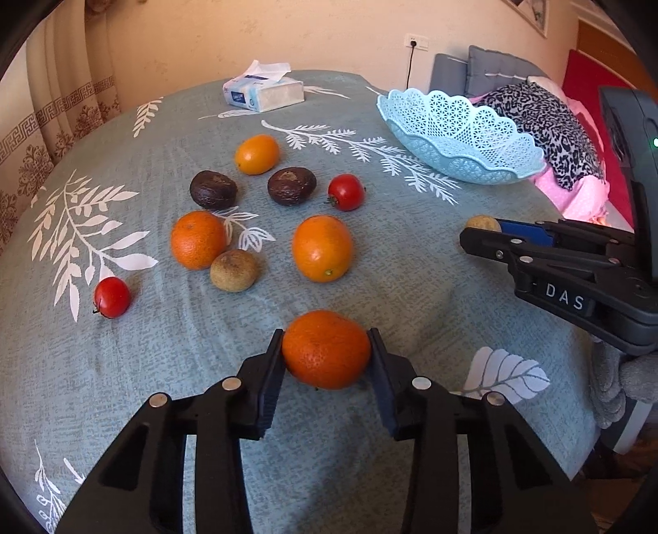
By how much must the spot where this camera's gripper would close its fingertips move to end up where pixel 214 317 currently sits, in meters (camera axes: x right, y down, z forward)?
(-0.064, -0.008, 0.004)

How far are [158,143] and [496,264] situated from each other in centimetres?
43.7

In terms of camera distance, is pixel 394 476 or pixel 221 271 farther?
pixel 221 271

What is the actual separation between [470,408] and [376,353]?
4.6cm

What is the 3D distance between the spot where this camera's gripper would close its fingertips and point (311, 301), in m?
0.024

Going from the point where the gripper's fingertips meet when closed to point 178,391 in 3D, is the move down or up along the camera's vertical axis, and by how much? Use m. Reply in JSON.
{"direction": "down", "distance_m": 0.028}

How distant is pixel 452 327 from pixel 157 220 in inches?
9.54

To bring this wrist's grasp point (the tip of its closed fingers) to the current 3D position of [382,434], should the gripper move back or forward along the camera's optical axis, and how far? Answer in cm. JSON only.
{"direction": "back", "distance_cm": 3.0}

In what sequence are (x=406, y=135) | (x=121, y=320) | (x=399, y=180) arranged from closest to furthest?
1. (x=121, y=320)
2. (x=406, y=135)
3. (x=399, y=180)

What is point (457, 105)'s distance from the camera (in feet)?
0.932

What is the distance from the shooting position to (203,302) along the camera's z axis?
141mm

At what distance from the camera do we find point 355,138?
11.20 inches

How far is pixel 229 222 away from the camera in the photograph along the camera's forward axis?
185 mm

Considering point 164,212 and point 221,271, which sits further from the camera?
point 164,212

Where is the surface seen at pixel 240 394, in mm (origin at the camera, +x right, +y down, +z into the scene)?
(-28, 40, 73)

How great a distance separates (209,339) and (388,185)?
0.640ft

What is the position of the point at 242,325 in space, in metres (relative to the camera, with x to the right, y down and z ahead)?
(-0.046, 0.030, 0.133)

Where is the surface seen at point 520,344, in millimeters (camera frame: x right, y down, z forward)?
(130, 49, 127)

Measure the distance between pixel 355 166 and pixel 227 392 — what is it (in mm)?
232

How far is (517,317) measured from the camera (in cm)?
13.9

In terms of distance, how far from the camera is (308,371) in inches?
3.73

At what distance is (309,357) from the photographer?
0.095 meters

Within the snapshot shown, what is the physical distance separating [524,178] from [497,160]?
4.47 inches

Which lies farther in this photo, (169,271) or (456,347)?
(169,271)

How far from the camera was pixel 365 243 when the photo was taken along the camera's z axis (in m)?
0.177

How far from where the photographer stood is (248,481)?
0.084 metres

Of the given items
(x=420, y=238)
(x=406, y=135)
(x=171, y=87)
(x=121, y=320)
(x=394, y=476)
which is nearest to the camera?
(x=394, y=476)
